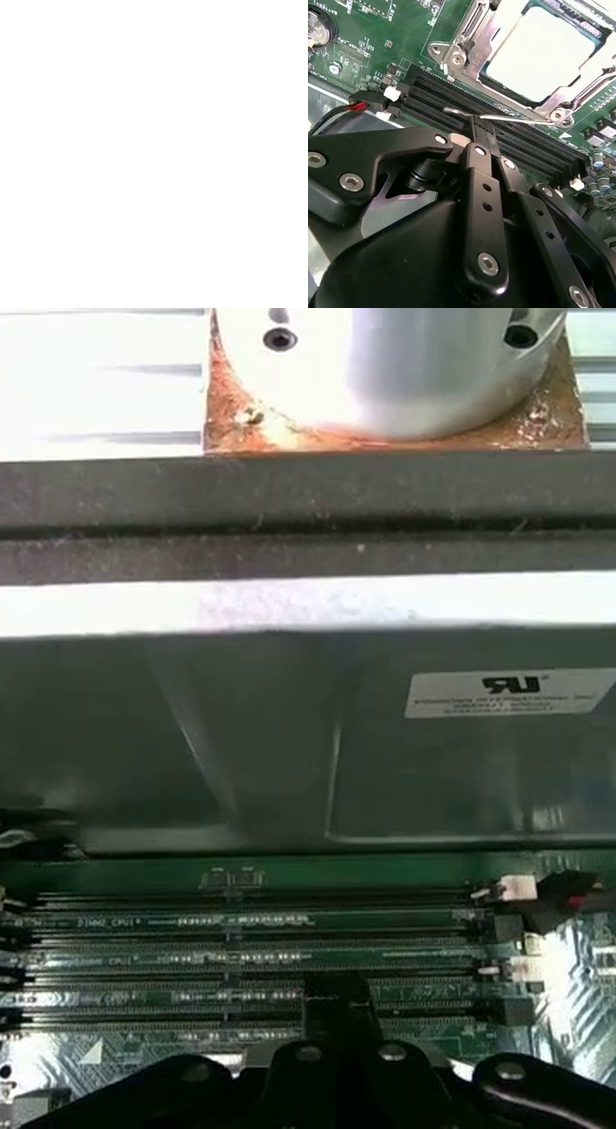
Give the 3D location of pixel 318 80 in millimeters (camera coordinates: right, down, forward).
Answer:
(-97, -50, 177)

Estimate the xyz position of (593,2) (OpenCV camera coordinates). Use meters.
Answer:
(0.058, -0.067, 0.118)

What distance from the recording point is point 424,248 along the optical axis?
6.9cm

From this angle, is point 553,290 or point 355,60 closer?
point 553,290

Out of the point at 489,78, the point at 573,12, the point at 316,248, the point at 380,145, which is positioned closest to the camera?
the point at 316,248

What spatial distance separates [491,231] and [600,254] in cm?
4.7

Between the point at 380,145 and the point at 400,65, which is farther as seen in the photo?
the point at 400,65

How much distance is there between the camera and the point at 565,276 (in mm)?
72

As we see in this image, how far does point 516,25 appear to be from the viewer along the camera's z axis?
125mm

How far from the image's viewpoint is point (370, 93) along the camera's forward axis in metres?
0.169

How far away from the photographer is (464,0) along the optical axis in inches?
5.00

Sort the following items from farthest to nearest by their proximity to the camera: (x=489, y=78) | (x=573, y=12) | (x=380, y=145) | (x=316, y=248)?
1. (x=489, y=78)
2. (x=573, y=12)
3. (x=380, y=145)
4. (x=316, y=248)

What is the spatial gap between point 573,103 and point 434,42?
0.284ft

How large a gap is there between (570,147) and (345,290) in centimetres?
17.5

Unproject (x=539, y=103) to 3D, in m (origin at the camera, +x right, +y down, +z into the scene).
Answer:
(0.046, -0.030, 0.159)

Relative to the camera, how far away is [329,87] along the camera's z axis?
179 millimetres

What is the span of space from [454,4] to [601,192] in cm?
18.8

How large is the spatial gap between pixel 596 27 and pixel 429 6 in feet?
0.263

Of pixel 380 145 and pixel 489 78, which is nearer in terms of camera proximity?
pixel 380 145

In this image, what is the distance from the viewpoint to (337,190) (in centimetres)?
6.7

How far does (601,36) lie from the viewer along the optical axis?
4.97 inches

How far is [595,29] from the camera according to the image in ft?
0.410
